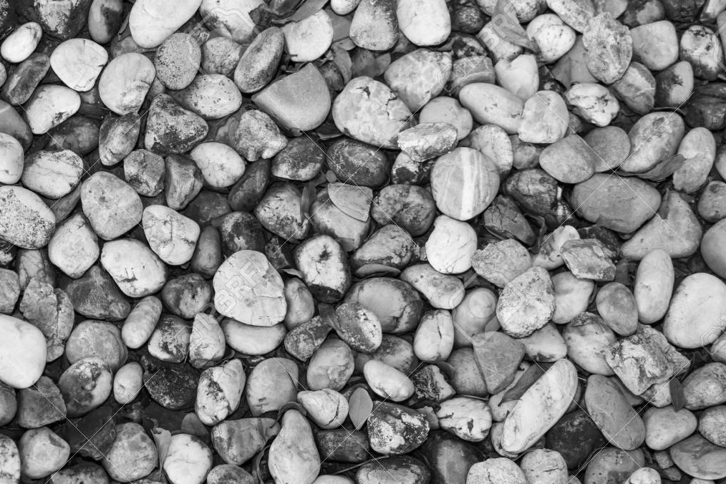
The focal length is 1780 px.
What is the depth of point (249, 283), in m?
1.186
